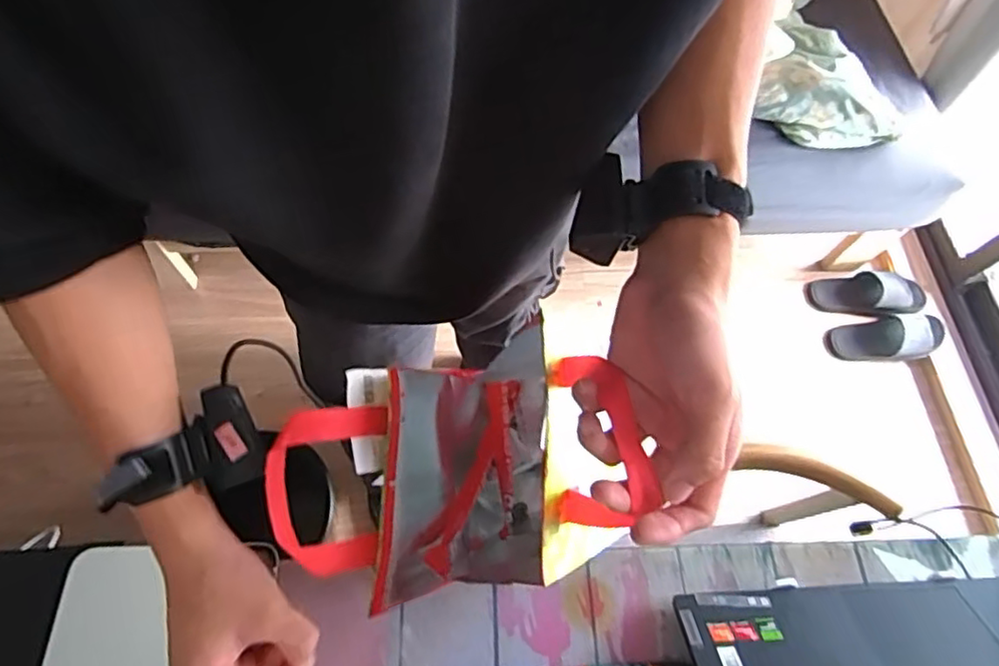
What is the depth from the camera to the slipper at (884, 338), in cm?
151.7
